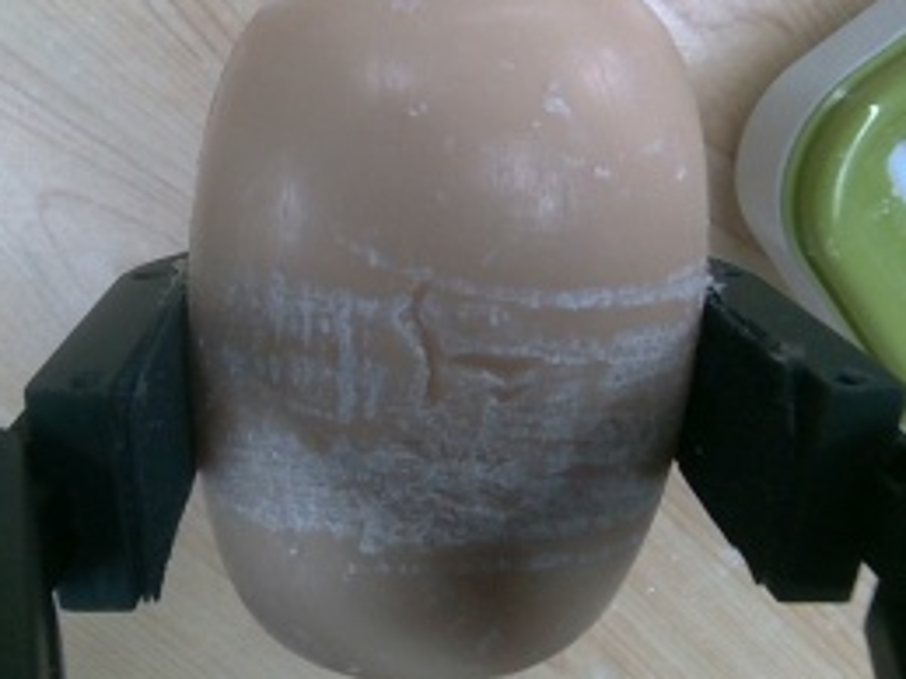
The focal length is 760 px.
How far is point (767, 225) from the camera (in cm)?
13.8
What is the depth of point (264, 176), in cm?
7.0
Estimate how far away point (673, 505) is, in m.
0.183
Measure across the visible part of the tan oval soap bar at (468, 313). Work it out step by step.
Physical size ≈ 5.4 cm
Opposite edges: (190, 313), (701, 313)
Apparent size = 701 − 190 = 511 px
